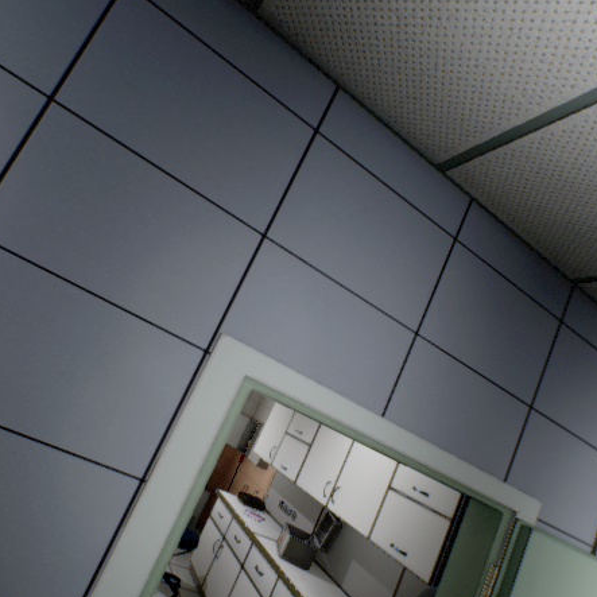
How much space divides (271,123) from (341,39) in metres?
0.36

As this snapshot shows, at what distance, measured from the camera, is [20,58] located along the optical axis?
1.33 metres

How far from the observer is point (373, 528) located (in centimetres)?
301

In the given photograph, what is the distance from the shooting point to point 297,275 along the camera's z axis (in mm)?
1704

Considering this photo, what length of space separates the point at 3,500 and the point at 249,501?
13.0 ft

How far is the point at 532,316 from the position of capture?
2.28m

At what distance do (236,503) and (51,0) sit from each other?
4628 mm

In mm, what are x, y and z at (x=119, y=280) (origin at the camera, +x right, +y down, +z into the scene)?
(-604, -55, 1408)

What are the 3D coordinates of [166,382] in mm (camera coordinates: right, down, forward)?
(-464, 294, 1450)

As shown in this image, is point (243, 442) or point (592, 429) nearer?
point (592, 429)

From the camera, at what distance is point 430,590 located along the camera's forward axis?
89.1 inches

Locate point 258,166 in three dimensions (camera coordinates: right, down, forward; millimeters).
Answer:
(-160, -490, 1663)

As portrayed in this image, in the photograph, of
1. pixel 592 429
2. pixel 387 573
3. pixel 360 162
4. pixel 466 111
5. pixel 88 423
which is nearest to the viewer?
pixel 88 423

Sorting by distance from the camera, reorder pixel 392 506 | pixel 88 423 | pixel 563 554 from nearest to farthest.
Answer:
pixel 88 423 < pixel 563 554 < pixel 392 506

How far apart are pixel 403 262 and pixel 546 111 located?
702 millimetres

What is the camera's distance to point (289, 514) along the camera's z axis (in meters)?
4.59

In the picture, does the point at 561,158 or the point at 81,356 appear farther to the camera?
the point at 561,158

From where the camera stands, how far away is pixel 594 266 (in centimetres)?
219

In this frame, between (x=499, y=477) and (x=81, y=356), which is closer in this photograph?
(x=81, y=356)

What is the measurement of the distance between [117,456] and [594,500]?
99.8 inches

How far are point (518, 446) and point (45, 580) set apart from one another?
2114 millimetres

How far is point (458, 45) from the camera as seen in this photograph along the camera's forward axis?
147 centimetres

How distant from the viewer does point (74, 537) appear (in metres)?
1.28
